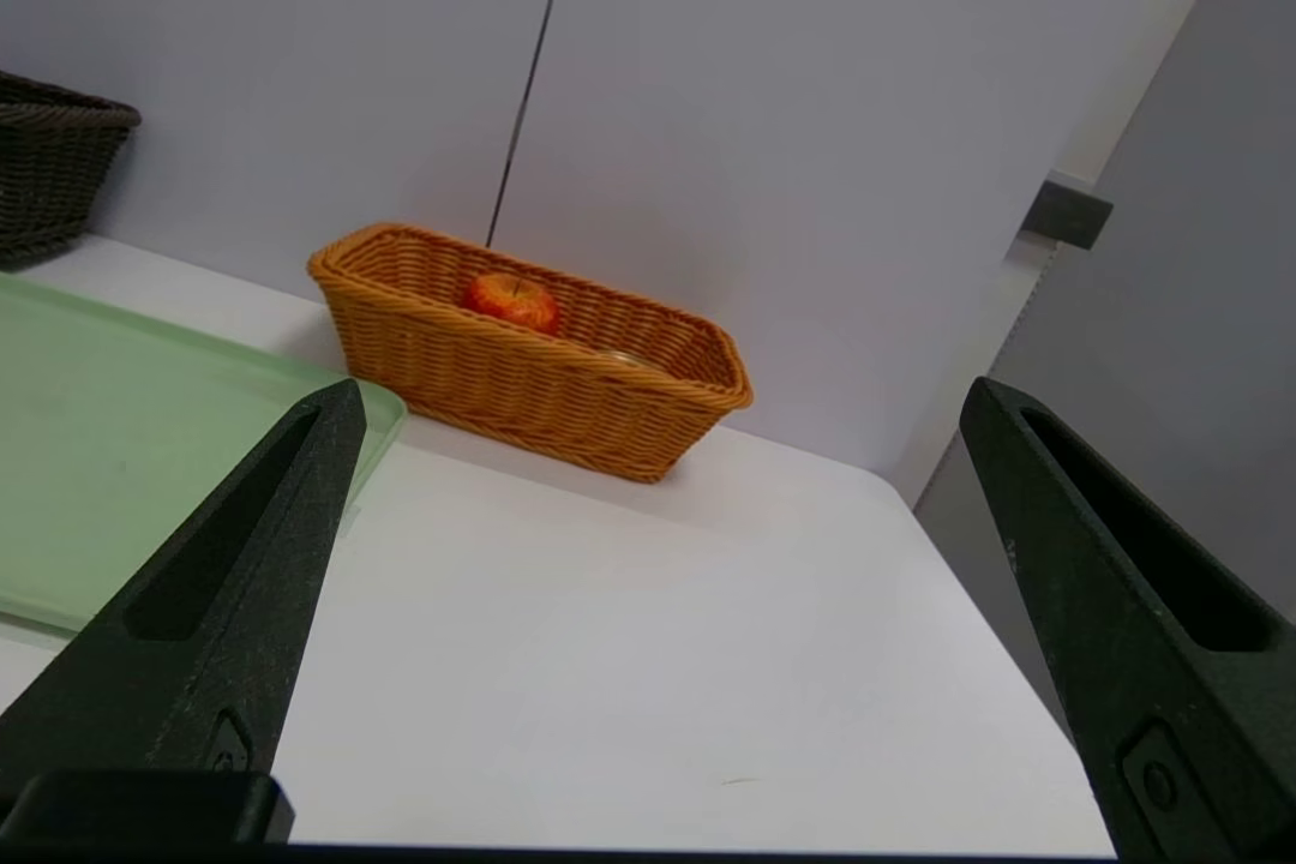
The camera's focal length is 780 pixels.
Question: How big is the orange basket at (557, 394) along its longest side in mm? A rough figure will do. Return JSON.
Answer: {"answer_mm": 257}

Question: Pick the nearer of the green tray at (40, 418) and the orange basket at (557, 394). Return JSON.
Answer: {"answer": "green tray"}

Question: Estimate how far from the lens the apple at (509, 298) is. In mm, please. A rough figure will do. Return JSON.
Answer: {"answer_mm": 566}

